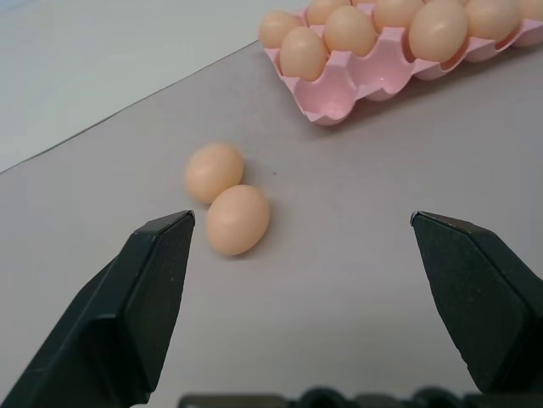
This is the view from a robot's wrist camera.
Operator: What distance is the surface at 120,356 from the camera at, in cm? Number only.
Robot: 6.3
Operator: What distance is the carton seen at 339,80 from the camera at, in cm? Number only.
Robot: 26.2
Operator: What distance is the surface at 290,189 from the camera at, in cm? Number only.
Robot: 24.3
